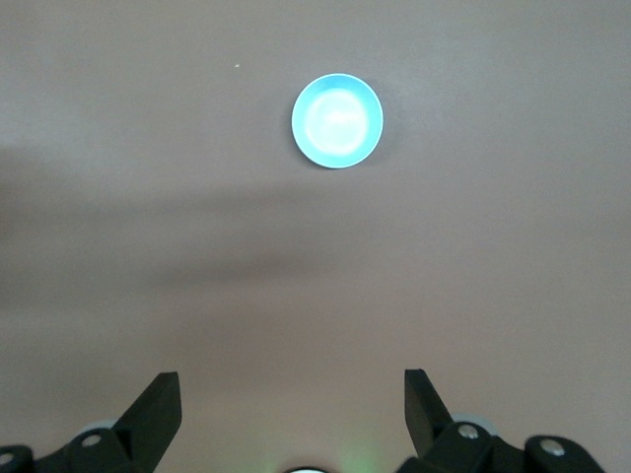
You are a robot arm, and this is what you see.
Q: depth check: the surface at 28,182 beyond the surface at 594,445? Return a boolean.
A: false
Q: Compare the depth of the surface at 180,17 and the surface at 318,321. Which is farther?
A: the surface at 318,321
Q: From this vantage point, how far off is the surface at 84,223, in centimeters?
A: 57 cm
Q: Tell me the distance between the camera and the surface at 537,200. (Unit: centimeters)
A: 56 cm
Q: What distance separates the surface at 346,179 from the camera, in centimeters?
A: 56 cm
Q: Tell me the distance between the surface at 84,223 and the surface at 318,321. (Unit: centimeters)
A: 39 cm
